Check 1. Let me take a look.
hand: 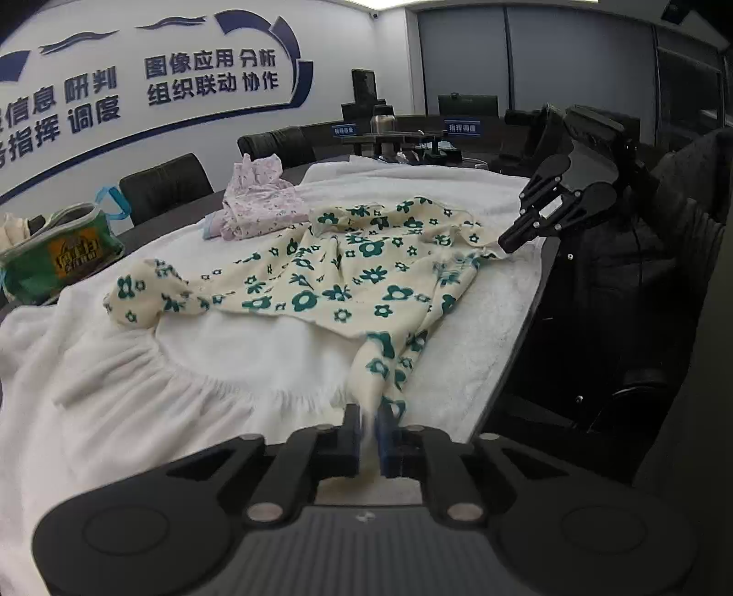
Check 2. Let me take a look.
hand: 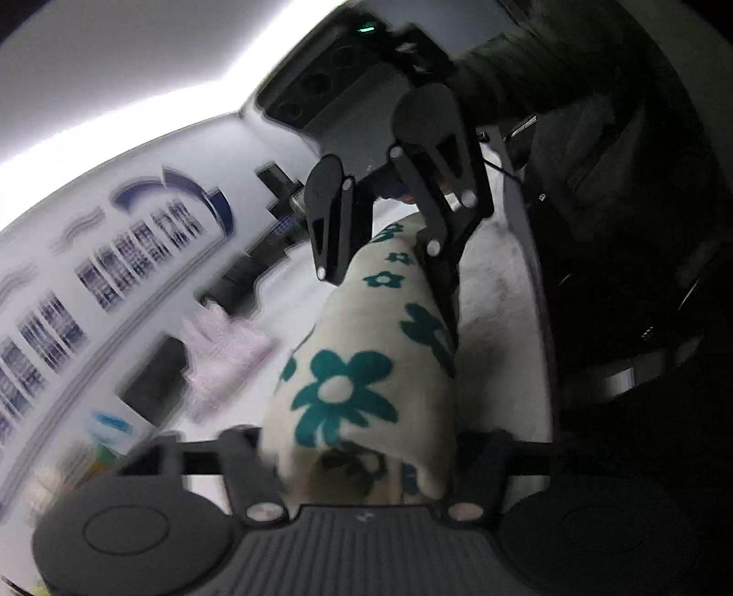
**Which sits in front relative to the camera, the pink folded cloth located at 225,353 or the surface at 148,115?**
the pink folded cloth located at 225,353

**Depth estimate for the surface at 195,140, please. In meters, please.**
approx. 3.249 m

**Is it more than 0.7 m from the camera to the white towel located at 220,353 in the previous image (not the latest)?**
no

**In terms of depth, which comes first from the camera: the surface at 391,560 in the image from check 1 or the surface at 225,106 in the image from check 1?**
the surface at 391,560 in the image from check 1

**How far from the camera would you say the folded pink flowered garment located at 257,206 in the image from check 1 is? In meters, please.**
approx. 0.549 m

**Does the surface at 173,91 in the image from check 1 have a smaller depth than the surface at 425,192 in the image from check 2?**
no

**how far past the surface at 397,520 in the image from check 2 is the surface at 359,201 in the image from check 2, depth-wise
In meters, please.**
approx. 0.125 m

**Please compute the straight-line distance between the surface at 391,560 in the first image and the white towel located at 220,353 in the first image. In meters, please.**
approx. 0.262 m

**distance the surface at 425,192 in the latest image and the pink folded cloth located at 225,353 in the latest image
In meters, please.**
approx. 0.476 m

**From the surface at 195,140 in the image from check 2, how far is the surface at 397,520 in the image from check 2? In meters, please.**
approx. 4.489 m

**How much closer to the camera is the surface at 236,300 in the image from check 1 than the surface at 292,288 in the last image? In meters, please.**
0.431 m

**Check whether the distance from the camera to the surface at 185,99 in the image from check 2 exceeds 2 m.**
yes

